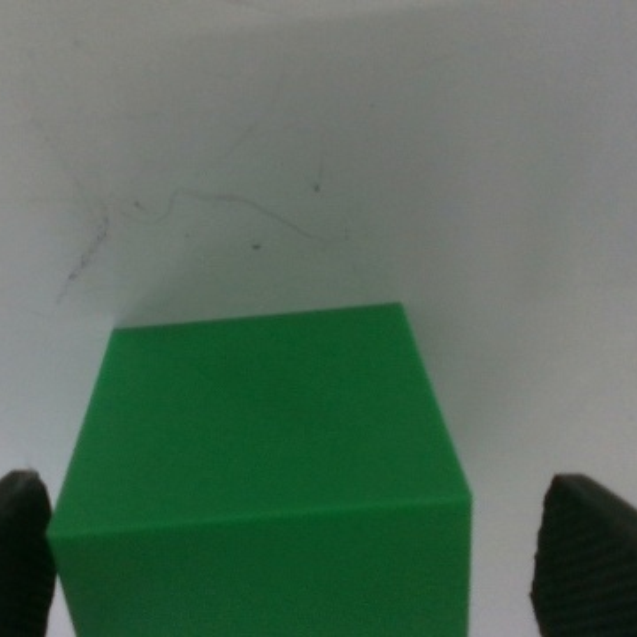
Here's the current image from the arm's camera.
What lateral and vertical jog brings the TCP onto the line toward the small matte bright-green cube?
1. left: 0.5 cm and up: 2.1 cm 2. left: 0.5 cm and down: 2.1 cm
1. left: 0.5 cm and up: 2.1 cm
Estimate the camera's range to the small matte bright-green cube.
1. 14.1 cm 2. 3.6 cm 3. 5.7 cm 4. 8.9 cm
4. 8.9 cm
